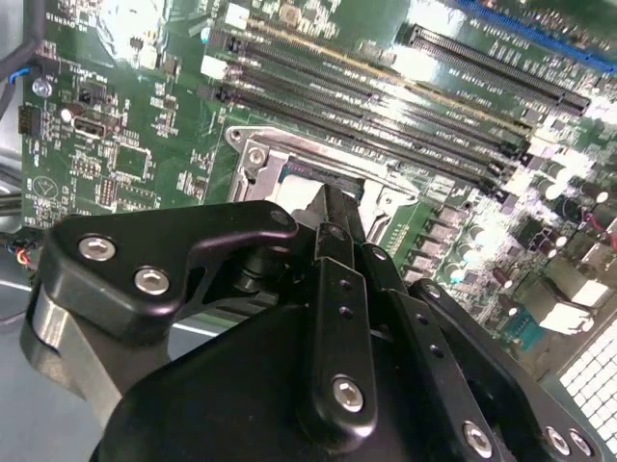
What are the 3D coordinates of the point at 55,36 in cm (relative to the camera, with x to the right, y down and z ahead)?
(-10.8, -8.3, 16.2)

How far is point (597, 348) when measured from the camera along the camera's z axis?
202mm

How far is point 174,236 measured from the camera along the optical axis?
0.083 m

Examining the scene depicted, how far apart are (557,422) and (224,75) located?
0.512 ft

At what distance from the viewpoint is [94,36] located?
0.162 meters

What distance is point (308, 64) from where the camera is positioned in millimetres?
168

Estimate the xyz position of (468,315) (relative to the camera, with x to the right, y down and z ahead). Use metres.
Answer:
(0.048, 0.026, 0.114)

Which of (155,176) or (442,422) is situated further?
(155,176)

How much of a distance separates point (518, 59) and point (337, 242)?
0.425 feet

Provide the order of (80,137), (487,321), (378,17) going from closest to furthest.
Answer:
(378,17) < (80,137) < (487,321)

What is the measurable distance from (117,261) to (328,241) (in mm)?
61

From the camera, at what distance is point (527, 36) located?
0.163 m

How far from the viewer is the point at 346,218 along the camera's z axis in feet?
0.454

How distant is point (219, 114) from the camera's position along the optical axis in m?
0.179

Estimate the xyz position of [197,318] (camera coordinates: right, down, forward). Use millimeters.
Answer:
(-68, 55, 236)

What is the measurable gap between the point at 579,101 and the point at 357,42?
0.342 feet

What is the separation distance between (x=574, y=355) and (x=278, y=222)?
203mm

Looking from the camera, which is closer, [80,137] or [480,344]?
[480,344]

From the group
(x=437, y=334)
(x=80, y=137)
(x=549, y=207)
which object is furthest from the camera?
(x=549, y=207)

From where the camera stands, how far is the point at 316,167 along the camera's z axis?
189 millimetres

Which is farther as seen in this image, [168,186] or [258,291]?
[168,186]

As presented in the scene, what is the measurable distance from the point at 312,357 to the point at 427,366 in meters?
0.026

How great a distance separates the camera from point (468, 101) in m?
0.177
